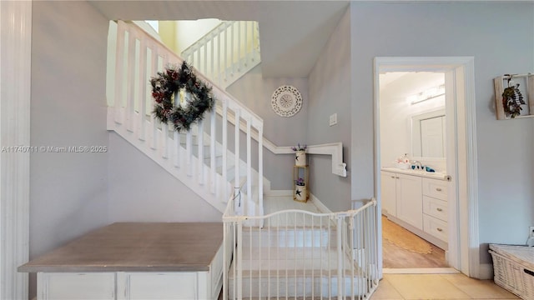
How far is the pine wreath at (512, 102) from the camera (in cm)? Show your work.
Edge pixels: (514, 84), (514, 118)
True size: about 28.4 cm
Size in pixels = 118 - 84 = 34 px
Focal length: about 200 px
Distance = focal length * true size / size in pixels = 200 * 28.4 / 34 = 167.1 cm
